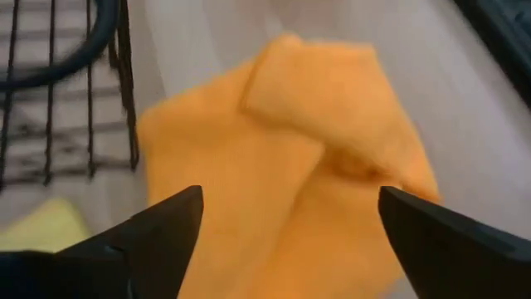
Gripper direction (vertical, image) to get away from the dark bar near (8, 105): down.
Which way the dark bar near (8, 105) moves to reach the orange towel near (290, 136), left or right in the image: right.
